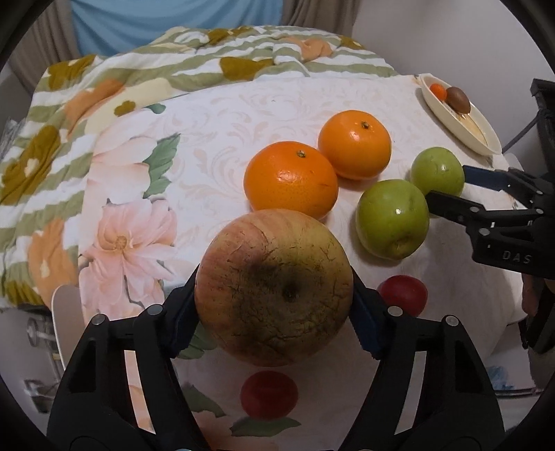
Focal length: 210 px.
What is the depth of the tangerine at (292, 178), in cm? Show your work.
Actual size ≈ 5.5 cm
Edge pixels: (245, 172), (338, 184)
Size in the image = √((338 - 245)² + (184 - 172)²) = 94 px
Depth = focal length · actual size / size in the image = 210 · 5.5 / 94 = 12.3 cm
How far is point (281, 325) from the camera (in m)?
0.066
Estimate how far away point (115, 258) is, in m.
0.122
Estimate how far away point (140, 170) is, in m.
0.158
